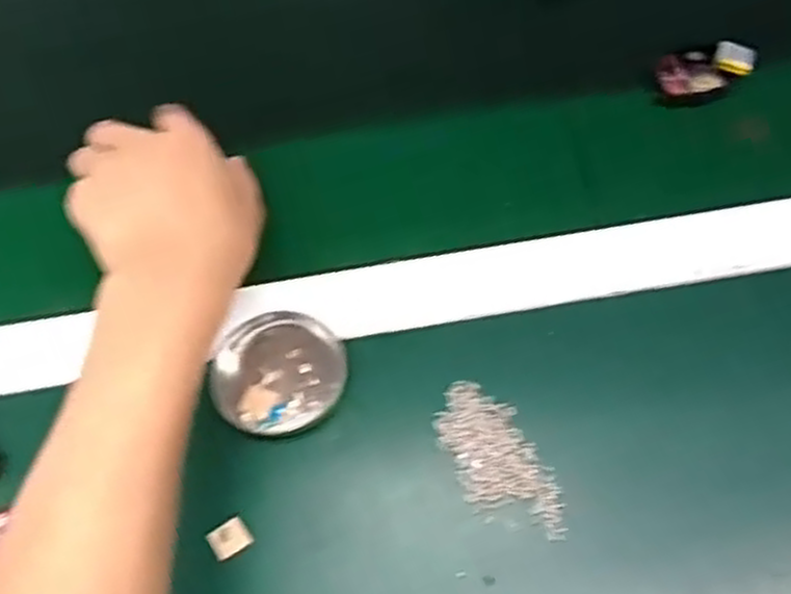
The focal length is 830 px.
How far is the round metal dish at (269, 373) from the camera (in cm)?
42.8
